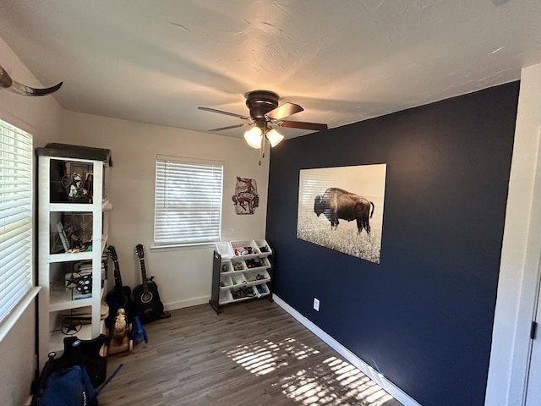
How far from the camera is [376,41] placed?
1.19 m

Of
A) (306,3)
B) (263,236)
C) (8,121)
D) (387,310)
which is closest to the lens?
(306,3)

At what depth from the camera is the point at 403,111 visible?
6.94 feet

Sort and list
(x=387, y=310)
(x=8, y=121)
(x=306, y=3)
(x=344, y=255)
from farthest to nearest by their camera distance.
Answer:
(x=344, y=255)
(x=387, y=310)
(x=8, y=121)
(x=306, y=3)

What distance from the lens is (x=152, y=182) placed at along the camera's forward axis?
10.1 ft

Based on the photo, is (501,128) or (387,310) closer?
(501,128)

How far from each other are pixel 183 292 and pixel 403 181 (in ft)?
9.74

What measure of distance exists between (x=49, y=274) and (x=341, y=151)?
284 cm

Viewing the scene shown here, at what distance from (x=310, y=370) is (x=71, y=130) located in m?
3.41

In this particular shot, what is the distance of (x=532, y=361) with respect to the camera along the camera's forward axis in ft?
4.60

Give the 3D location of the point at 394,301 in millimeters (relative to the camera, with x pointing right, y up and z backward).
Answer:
(1065, -847, -2166)

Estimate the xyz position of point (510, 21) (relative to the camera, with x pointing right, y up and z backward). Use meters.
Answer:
(0.96, 0.72, -1.01)

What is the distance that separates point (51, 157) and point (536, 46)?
9.72 feet

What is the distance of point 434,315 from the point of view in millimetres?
1877

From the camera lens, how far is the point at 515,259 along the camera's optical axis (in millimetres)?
1454

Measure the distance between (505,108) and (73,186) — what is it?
3.07m

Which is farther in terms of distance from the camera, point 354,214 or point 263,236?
point 263,236

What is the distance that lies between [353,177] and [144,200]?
244cm

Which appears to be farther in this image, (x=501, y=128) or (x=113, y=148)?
(x=113, y=148)

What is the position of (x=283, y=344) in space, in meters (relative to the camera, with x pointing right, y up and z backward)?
(0.14, -1.54, -2.74)

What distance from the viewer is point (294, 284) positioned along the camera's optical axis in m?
3.38

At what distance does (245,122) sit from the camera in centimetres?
265

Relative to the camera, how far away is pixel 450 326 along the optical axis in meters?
1.78
